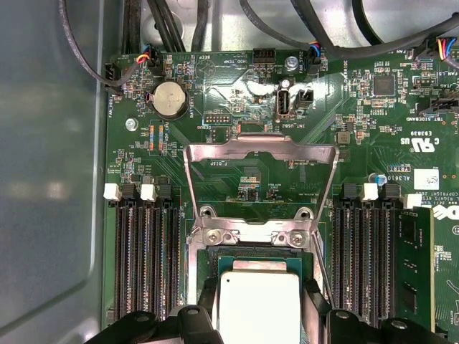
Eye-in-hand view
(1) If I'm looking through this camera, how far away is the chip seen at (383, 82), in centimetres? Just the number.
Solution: 15.9
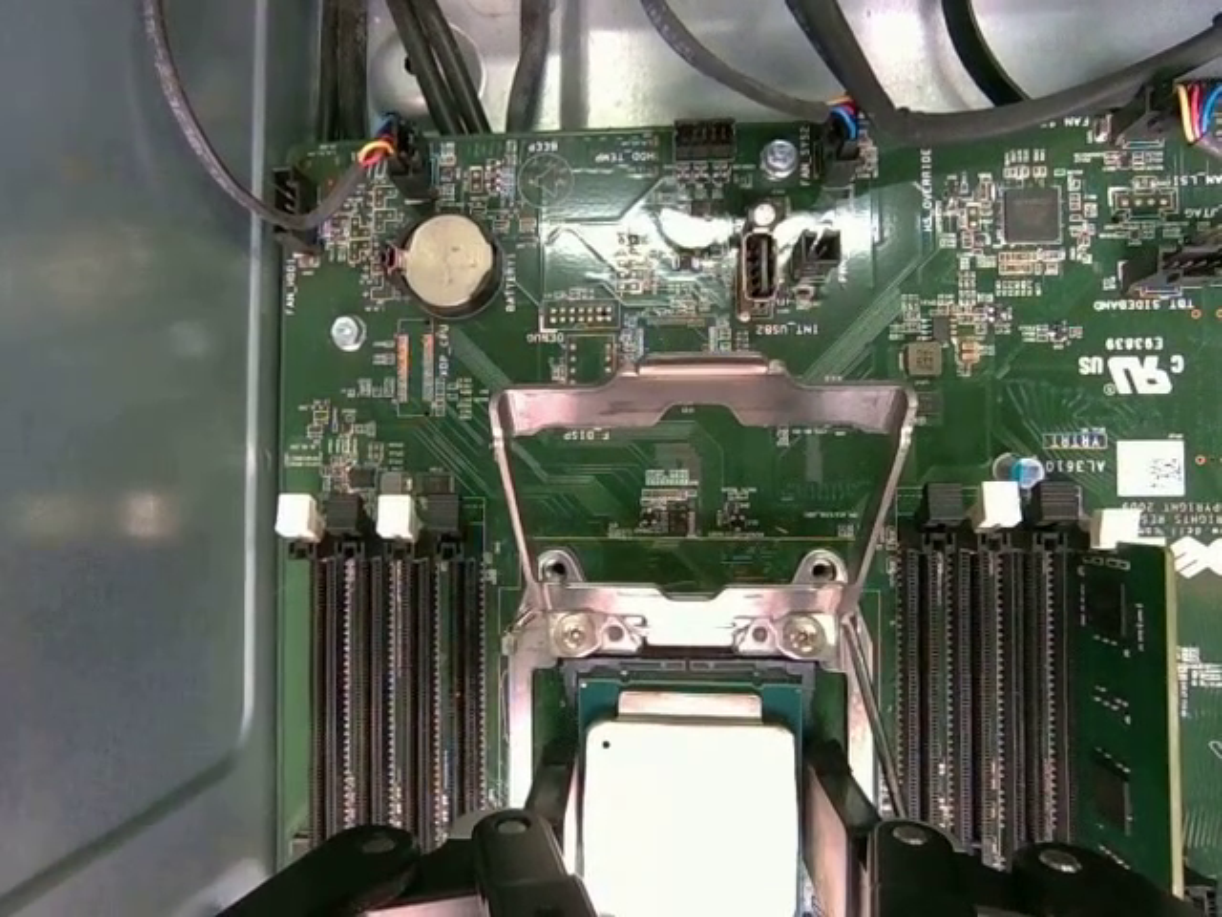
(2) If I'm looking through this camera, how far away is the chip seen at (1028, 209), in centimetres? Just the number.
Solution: 15.6
